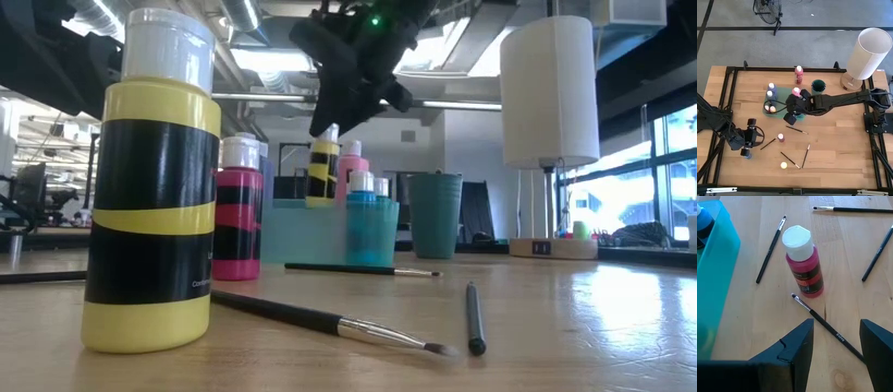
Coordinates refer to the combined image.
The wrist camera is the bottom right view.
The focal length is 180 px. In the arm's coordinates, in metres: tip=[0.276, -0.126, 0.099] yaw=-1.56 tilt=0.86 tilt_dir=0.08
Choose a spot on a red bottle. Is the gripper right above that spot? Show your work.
Red bottle: at (805, 264)
Going straight down, the gripper lands at: (837, 358)
Error right in the image ≈ -0.028 m
Error up in the image ≈ 0.076 m
Image right, in the arm's axes = (cos(yaw), sin(yaw)) = (cos(-1.56), sin(-1.56)) = (0.011, -1.000)
Image up, in the arm's axes = (-sin(yaw), cos(yaw)) = (1.000, 0.011)
Move = error right × image right + error up × image up = -0.028 × (0.011, -1.000) + 0.076 × (1.000, 0.011) = (0.076, 0.029) m
Goal = tip + move = (0.276, -0.126) + (0.076, 0.029) = (0.352, -0.097) m
Length of the move = √(0.076² + 0.029²) = 0.081 m
Lined up (within 0.02 m)? 0.081 ≥ 0.02, so no
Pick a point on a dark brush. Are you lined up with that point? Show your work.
Dark brush: at (826, 327)
Going straight down, the gripper lands at: (837, 358)
Error right in the image ≈ -0.012 m
Error up in the image ≈ 0.036 m
Image right, in the arm's axes = (cos(yaw), sin(yaw)) = (cos(-1.56), sin(-1.56)) = (0.011, -1.000)
Image up, in the arm's axes = (-sin(yaw), cos(yaw)) = (1.000, 0.011)
Move = error right × image right + error up × image up = -0.012 × (0.011, -1.000) + 0.036 × (1.000, 0.011) = (0.036, 0.012) m
Goal = tip + move = (0.276, -0.126) + (0.036, 0.012) = (0.312, -0.114) m
Length of the move = √(0.036² + 0.012²) = 0.038 m
Lined up (within 0.02 m)? 0.038 ≥ 0.02, so no
